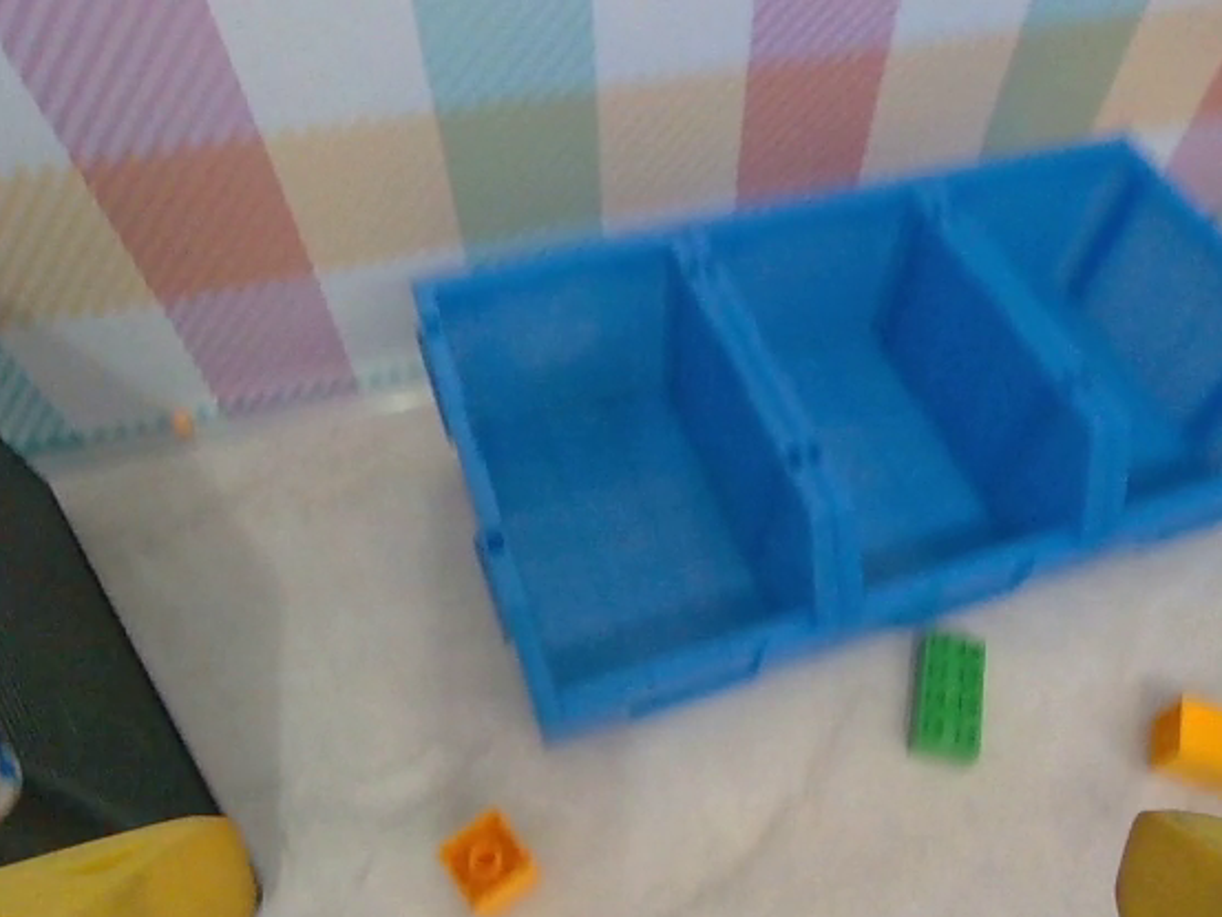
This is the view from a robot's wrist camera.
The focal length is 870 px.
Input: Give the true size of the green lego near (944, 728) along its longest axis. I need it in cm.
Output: 6.5
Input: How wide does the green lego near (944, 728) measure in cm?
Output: 3.3
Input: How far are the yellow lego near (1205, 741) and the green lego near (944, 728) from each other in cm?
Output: 12.7
